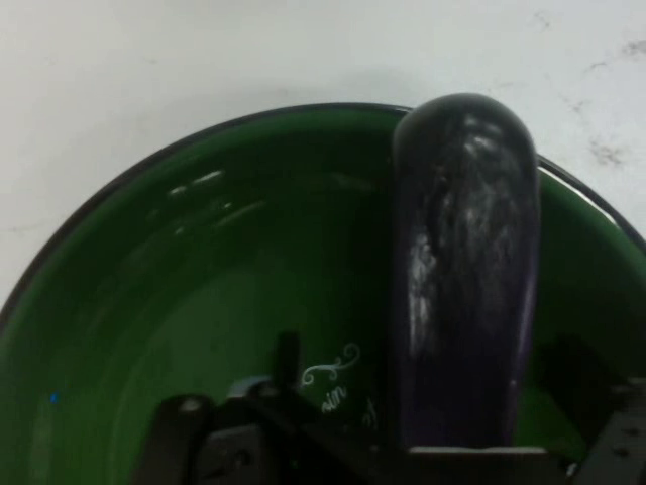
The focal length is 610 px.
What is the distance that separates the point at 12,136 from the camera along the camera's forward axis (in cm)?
23.7

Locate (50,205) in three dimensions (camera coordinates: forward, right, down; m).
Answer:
(0.232, -0.103, -0.014)

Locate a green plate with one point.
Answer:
(202, 302)

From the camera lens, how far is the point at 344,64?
231mm

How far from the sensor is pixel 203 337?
0.22 m

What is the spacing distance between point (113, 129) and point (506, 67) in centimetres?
14.9

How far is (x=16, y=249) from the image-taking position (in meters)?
0.23

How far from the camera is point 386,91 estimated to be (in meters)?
0.23

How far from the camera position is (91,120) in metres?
0.23

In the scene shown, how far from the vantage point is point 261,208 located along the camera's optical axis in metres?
0.21

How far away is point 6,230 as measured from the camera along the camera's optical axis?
233 mm

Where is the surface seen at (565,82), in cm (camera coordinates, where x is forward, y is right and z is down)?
(22.5, 8.8, -5.8)

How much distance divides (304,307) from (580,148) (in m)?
0.12

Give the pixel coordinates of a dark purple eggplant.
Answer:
(464,262)

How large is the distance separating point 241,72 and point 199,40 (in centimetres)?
2.1

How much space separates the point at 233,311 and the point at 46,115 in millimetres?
106
